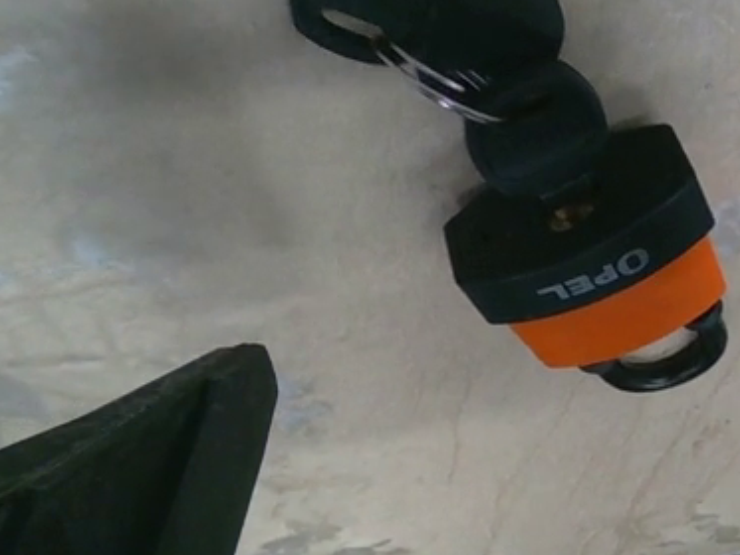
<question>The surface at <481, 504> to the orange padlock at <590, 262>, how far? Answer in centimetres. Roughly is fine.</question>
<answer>13</answer>
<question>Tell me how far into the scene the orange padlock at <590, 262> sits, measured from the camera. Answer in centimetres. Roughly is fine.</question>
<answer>14</answer>
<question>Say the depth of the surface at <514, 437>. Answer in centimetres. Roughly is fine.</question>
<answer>23</answer>
